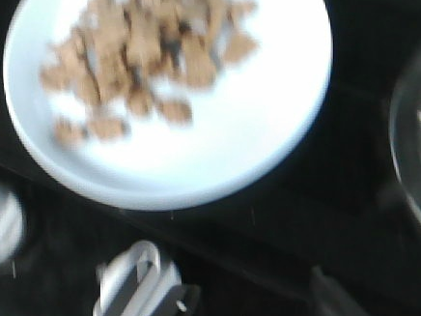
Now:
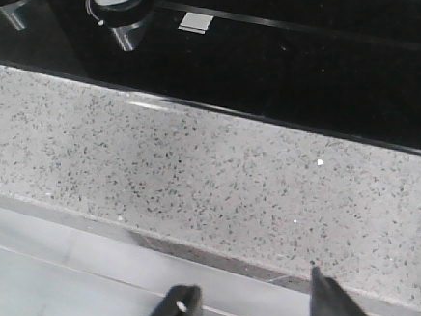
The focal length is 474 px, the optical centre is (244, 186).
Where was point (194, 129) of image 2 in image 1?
out of view
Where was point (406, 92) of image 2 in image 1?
out of view
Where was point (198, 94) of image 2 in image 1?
out of view
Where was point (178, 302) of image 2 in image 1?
on the gripper
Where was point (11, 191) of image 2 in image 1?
out of view
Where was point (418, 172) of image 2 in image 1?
out of view
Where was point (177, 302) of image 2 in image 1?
on the gripper
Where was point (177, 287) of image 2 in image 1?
on the gripper
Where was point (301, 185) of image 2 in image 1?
out of view
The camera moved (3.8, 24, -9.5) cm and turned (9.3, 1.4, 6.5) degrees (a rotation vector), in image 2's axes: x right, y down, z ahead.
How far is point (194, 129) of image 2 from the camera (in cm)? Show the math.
In image 1: out of view, so can't triangulate
Depth ≈ 29.4 cm
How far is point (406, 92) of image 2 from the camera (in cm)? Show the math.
In image 1: out of view, so can't triangulate
Depth ≈ 28.4 cm
